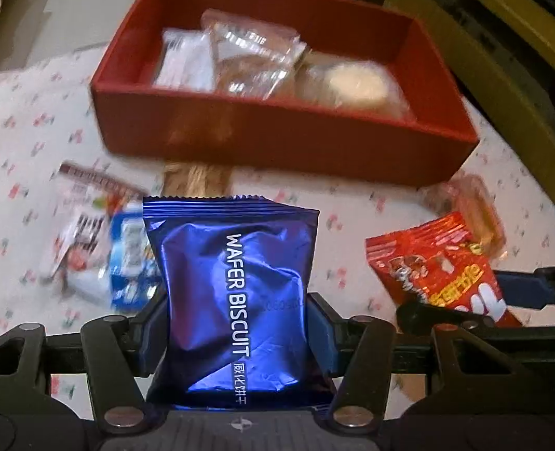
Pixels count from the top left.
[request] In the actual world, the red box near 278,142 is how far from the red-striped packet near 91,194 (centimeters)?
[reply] roughly 13.8 centimeters
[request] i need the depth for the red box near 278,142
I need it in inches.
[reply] 10.8 inches, roughly.
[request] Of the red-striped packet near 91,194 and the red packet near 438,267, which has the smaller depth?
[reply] Looks like the red packet.
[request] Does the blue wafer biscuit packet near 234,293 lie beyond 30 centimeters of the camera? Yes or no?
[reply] no
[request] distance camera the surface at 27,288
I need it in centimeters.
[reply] It's 21.2 centimeters away.
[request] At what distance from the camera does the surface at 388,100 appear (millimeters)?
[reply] Approximately 312 millimeters.
